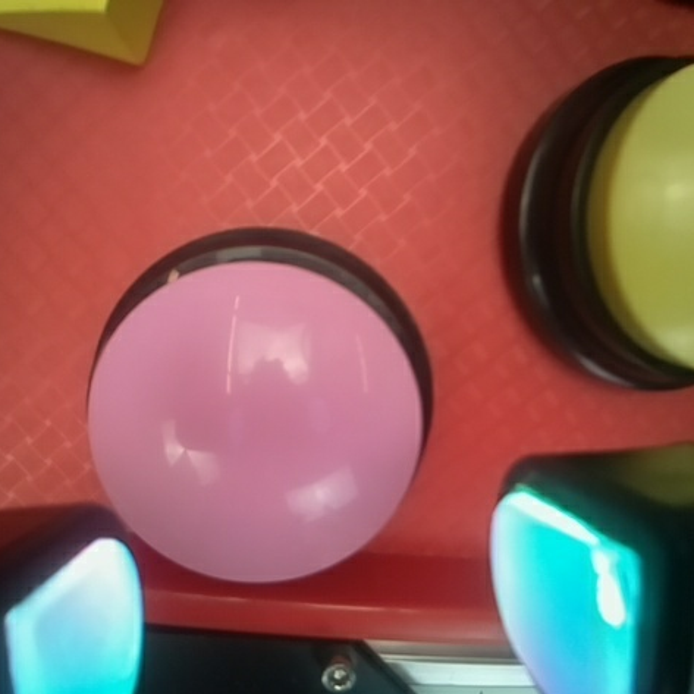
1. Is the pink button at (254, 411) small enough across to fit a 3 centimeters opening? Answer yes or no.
No
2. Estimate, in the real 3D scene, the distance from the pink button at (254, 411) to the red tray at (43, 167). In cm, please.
8.8
